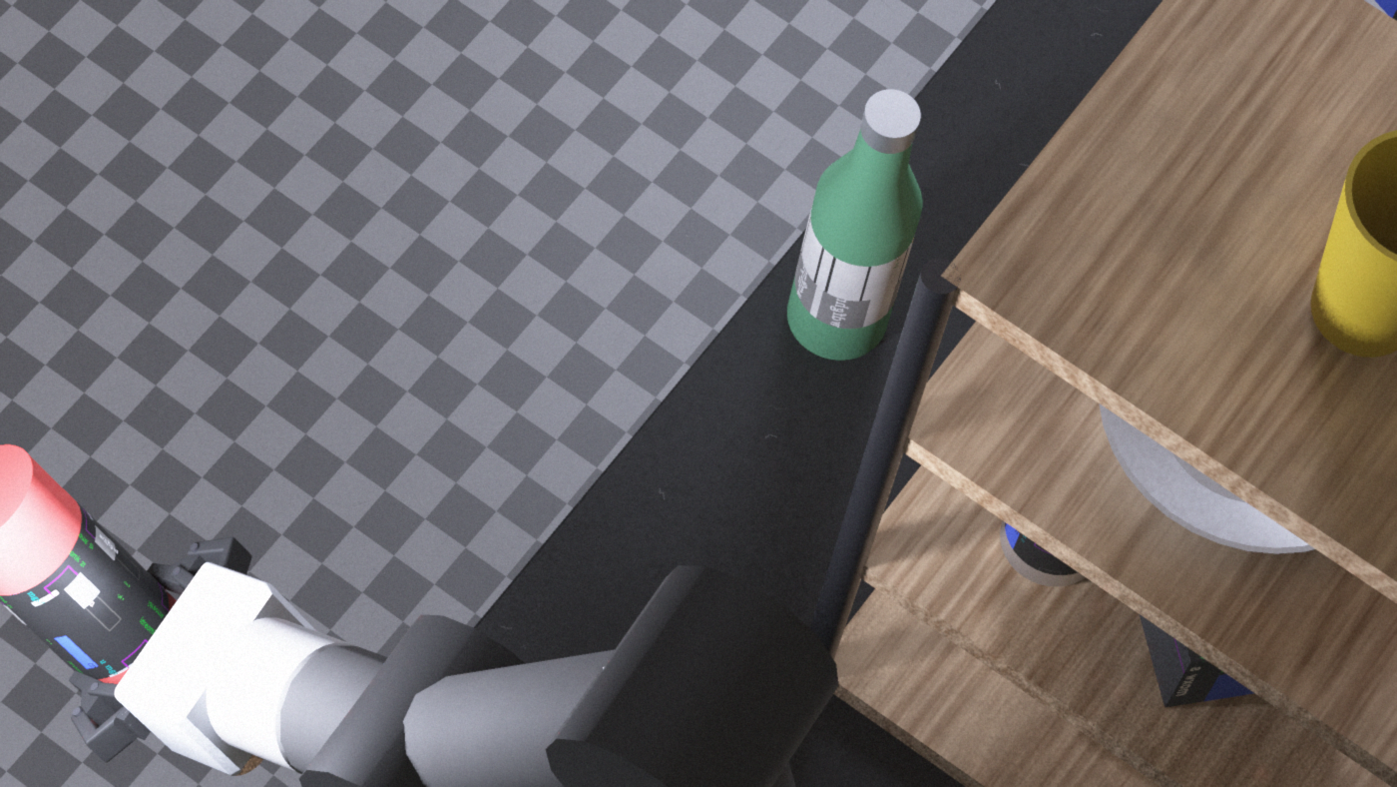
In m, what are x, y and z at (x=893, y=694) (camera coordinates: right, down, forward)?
(0.109, 0.168, 1.993)

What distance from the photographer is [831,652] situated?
6.418 ft

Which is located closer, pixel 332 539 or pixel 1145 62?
pixel 1145 62

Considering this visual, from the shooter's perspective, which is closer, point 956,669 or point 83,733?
point 83,733

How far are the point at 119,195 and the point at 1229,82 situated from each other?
1486 mm

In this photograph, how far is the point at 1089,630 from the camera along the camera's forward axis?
6.080 feet

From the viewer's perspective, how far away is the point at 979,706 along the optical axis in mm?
1994

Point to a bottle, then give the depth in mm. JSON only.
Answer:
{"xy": [73, 577], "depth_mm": 1717}

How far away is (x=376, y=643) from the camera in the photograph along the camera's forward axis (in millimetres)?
2790

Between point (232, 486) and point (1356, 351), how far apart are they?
142.1 centimetres

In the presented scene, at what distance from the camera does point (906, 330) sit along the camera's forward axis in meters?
1.627

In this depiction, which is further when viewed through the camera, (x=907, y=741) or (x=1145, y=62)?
(x=907, y=741)

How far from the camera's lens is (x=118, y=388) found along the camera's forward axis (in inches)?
112.90

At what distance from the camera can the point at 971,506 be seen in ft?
6.163

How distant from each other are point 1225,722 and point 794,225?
3.974ft

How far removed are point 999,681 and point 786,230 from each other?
1036 millimetres

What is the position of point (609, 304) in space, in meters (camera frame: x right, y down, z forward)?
(-0.073, -0.073, 2.943)

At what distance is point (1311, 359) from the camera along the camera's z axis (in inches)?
62.43
